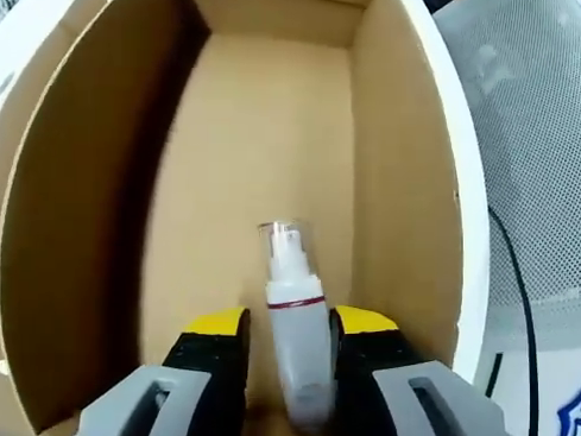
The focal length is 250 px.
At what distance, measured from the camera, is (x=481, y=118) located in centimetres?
20.6

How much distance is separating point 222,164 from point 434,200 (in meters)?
0.119

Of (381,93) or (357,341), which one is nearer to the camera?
(357,341)

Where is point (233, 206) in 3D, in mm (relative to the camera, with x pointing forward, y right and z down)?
(144, -33, -7)

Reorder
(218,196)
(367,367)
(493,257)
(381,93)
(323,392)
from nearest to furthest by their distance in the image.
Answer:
(367,367) → (323,392) → (381,93) → (218,196) → (493,257)

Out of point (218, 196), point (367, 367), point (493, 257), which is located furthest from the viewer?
point (493, 257)

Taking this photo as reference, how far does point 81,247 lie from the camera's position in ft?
0.305

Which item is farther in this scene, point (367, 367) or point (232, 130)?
point (232, 130)

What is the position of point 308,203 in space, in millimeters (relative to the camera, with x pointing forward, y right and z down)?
(152, 11, -9)

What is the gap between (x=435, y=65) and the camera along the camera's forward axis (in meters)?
0.202

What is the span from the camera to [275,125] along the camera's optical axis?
157mm

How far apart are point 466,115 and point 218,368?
0.281m

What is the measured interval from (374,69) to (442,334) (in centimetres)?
14.4

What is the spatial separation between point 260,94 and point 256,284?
0.414 feet

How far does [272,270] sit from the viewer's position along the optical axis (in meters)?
0.117

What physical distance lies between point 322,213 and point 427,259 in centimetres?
8.0

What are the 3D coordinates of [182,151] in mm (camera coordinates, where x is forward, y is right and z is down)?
(145, -69, -41)

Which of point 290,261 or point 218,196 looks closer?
point 290,261

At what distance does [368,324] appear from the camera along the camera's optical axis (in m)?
0.092

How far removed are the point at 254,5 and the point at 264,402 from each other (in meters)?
0.276

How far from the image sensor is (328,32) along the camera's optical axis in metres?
0.164

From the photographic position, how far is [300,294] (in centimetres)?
10.9

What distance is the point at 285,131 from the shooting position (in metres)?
0.157
